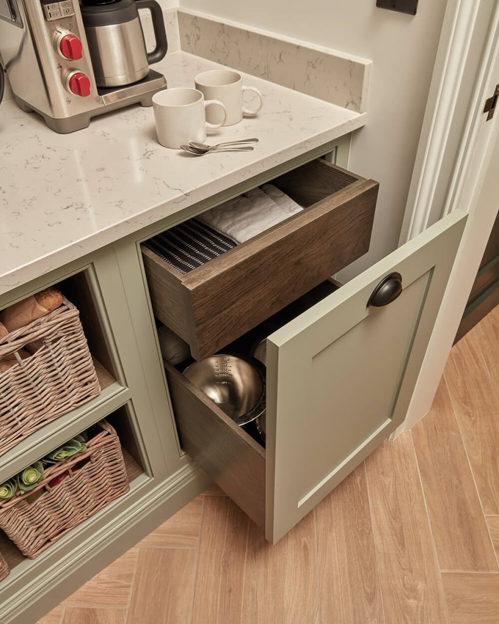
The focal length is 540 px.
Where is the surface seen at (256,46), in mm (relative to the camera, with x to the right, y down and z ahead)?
(15, -558, 1140)

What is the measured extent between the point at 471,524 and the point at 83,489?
0.89 m

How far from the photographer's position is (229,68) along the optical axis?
4.02 feet

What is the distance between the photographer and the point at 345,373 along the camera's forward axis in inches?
34.9

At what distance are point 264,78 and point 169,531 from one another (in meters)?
1.05

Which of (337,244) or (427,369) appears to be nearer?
(337,244)

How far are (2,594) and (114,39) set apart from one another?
105 cm

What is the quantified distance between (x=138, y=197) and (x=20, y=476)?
0.53 metres

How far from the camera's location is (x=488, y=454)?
142cm

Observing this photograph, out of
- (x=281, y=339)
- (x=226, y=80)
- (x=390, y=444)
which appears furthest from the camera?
(x=390, y=444)

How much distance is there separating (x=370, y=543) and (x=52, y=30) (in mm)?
1213

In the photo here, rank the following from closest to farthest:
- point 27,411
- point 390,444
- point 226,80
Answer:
1. point 27,411
2. point 226,80
3. point 390,444

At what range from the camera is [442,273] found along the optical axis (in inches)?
37.8

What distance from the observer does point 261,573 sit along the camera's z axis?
1205mm

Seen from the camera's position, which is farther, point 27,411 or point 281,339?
point 27,411

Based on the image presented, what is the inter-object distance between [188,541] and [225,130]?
3.00 ft

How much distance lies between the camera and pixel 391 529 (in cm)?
127

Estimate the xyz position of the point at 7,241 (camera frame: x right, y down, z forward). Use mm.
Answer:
(-335, -98, 749)

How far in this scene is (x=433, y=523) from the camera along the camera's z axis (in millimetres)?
1285

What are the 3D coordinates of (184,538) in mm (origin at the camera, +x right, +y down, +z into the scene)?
(-152, 531, 1271)

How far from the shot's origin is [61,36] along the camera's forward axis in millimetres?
879

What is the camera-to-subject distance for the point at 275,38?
1094mm
